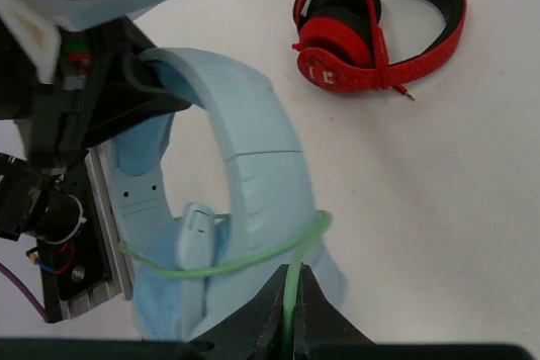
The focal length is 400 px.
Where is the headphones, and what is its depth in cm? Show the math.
Pixel: (342, 46)
Edges: (299, 37), (459, 37)
Size in the image = 459 − 299 = 160 px
Real size ≈ 16.3 cm
Depth = focal length × real size / size in the image = 400 × 16.3 / 160 = 40.8 cm
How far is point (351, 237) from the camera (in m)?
0.404
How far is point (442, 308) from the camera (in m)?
0.359
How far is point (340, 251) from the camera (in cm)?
40.3
